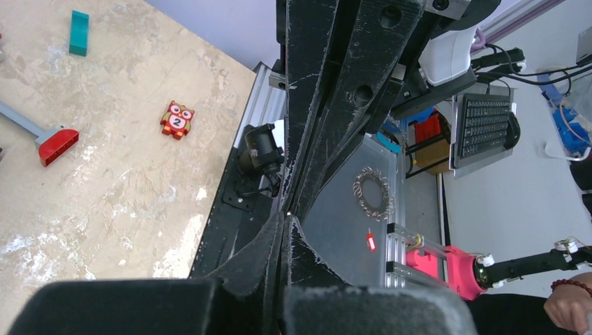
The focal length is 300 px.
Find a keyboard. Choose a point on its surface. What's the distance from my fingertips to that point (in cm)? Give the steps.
Where the fingertips would meet: at (284, 219), depth ≈ 14.8 cm
Keyboard: at (486, 109), depth ≈ 64.7 cm
Forward = object depth - fingertip depth = 64.7 - 14.8 = 49.9 cm
Right of the fingertips ≈ 41.2 cm
Down from the fingertips ≈ -15.5 cm
Distance = √(forward² + right² + down²) = √(49.9² + 41.2² + (-15.5)²) = 66.5 cm
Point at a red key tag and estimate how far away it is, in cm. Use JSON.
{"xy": [368, 236], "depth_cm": 82.3}
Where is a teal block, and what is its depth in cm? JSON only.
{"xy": [79, 29], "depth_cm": 53.2}
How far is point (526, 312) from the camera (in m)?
0.809
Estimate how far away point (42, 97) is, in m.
0.482
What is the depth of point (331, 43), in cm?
12.6
